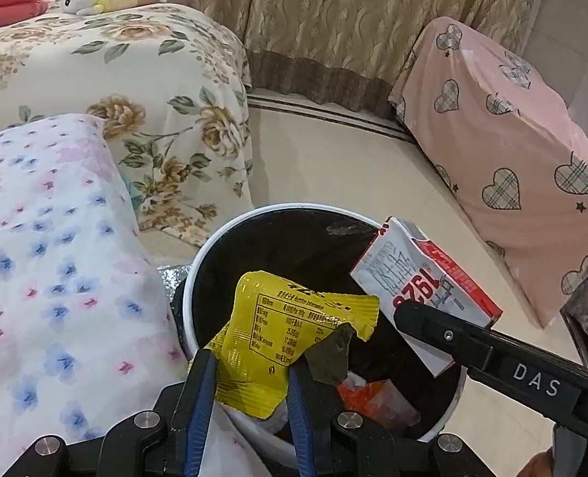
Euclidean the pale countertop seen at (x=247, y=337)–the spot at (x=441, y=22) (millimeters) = Not in the image
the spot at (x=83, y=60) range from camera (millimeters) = 590
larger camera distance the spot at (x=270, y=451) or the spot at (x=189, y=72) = spot at (x=189, y=72)
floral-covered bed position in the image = (x=55, y=73)
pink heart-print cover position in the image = (x=496, y=132)
